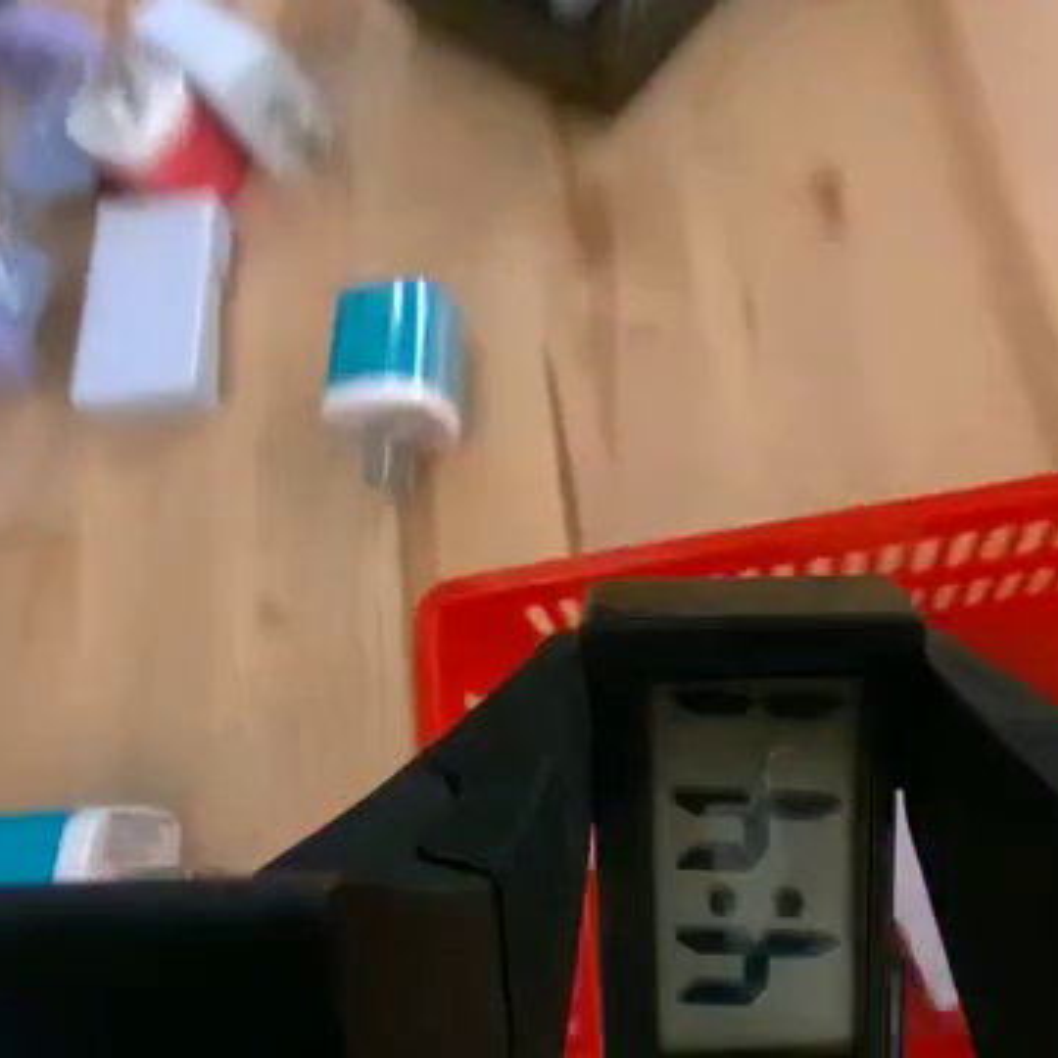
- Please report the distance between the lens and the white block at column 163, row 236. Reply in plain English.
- About 0.265 m from the camera.
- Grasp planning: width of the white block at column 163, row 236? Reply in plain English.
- I'd estimate 0.037 m.
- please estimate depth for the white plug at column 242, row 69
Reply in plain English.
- Maybe 0.255 m.
